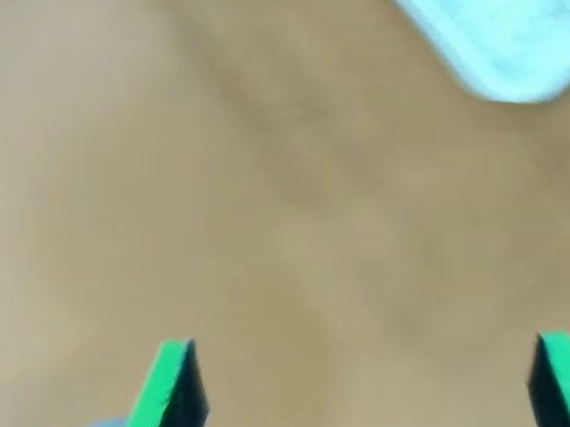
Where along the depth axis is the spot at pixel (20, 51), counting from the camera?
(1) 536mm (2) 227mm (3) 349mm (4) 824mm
(3)
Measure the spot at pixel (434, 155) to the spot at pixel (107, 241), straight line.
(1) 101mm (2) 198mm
(2)
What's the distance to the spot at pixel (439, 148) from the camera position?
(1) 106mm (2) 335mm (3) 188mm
(2)
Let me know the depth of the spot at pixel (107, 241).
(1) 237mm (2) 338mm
(2)
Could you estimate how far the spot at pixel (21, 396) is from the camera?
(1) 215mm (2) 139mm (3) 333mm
(3)
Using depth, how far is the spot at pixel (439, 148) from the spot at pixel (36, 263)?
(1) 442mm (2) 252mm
(2)
